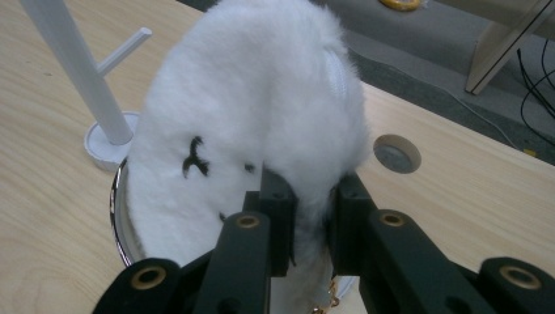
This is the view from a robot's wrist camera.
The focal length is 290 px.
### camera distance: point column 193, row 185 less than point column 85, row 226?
yes

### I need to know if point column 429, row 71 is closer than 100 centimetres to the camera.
no

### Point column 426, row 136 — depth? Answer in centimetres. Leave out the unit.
30.7

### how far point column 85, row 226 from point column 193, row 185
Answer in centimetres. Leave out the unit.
15.9

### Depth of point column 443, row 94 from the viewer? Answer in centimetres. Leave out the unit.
133.3

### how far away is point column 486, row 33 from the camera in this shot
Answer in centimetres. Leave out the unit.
153.7

